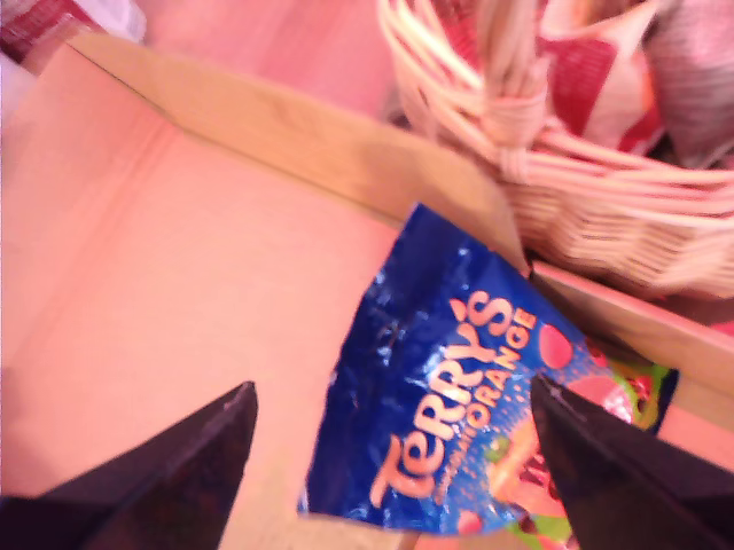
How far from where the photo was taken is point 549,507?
0.693 feet

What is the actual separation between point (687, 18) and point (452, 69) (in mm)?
88

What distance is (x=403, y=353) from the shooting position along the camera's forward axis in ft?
0.629

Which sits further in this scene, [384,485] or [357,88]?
[357,88]

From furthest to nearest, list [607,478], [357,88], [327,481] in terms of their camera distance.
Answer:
1. [357,88]
2. [327,481]
3. [607,478]

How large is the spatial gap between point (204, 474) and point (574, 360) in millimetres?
153

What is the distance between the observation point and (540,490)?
207mm

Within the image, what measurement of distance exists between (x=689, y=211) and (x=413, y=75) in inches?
4.19

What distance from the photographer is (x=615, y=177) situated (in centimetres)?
16.4

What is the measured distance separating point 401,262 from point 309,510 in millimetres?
92

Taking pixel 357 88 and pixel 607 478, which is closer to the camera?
pixel 607 478

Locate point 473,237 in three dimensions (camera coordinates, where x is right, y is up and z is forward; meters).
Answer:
(0.039, 0.017, 0.204)

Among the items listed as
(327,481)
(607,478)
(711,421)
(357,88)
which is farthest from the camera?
(357,88)

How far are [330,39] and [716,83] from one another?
0.789 ft

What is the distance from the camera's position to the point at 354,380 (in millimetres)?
186

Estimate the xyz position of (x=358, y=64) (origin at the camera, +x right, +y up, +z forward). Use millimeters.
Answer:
(-11, 142, 340)

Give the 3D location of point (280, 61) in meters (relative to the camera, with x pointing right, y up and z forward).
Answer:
(-0.065, 0.151, 0.357)

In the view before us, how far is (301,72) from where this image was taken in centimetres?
35.0

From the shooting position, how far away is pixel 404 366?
7.54 inches

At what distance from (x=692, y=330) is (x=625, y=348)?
0.050m

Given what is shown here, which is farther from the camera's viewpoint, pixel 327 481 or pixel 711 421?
pixel 711 421

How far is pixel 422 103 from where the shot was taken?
0.665 ft

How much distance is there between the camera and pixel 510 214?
0.193 meters
